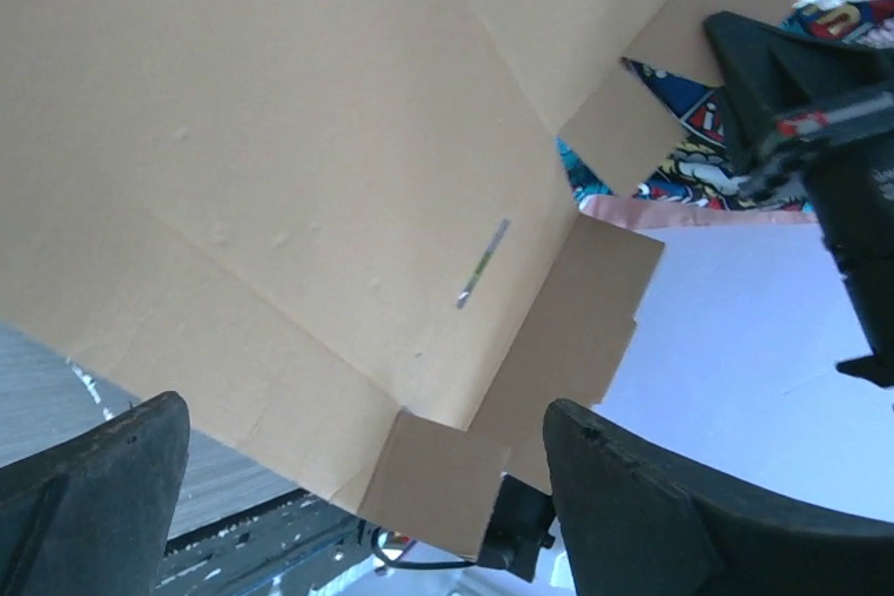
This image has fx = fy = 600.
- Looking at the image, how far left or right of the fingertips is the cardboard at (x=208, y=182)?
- left: 5.9 cm
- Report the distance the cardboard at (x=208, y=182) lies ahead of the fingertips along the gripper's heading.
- about 10.3 cm
